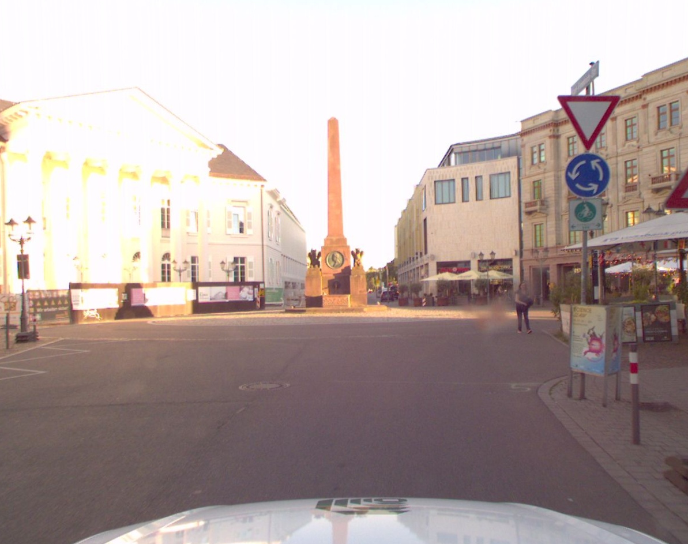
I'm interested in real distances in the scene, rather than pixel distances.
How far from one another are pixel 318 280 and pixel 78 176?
22507mm

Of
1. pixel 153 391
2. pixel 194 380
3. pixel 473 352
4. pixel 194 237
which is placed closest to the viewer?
pixel 153 391

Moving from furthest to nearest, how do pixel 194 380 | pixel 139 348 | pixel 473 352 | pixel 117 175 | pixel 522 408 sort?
pixel 117 175
pixel 139 348
pixel 473 352
pixel 194 380
pixel 522 408

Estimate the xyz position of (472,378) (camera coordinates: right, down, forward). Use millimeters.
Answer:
(2101, 1728, 9130)

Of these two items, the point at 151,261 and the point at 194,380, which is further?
the point at 151,261

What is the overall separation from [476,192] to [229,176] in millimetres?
25492

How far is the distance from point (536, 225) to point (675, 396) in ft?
156

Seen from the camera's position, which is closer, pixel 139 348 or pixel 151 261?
pixel 139 348

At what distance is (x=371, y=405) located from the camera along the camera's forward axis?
23.2 feet

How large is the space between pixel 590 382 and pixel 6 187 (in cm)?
4485

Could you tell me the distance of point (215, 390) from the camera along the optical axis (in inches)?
323

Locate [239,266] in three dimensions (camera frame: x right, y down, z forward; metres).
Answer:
(-11.02, -0.53, 58.84)

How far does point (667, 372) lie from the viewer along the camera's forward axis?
359 inches

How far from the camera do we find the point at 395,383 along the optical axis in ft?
28.5

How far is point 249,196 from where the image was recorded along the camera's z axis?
59.5 meters

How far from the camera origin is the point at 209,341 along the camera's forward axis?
1683 centimetres

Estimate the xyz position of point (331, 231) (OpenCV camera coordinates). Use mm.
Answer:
(-731, -2374, 33730)

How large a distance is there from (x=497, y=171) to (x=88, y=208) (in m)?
38.0

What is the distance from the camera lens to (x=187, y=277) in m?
54.4

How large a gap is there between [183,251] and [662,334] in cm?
4722

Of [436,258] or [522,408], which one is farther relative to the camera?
[436,258]

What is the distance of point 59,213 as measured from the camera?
45.0m

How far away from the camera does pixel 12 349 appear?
651 inches
